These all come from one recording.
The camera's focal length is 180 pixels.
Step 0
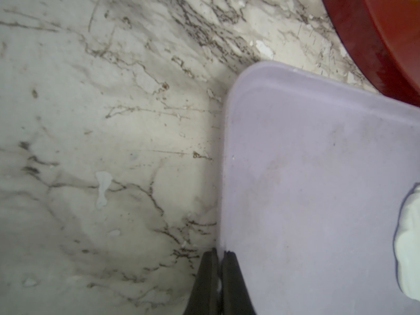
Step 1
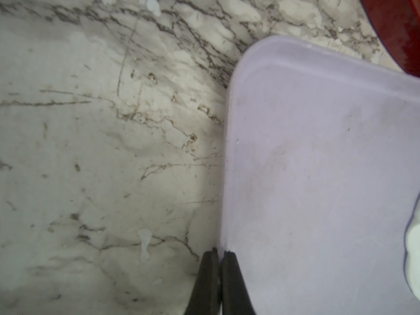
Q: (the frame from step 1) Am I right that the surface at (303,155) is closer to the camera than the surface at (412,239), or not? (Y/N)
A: Y.
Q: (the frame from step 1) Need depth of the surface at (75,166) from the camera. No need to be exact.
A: 3 inches.
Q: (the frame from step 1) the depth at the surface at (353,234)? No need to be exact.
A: 5 inches.
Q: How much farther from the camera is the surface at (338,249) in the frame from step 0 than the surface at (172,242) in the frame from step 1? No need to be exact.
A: 1 inch.
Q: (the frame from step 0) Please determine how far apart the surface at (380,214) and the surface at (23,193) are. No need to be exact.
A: 9 inches.
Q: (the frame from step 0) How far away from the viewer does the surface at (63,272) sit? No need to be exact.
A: 3 inches.
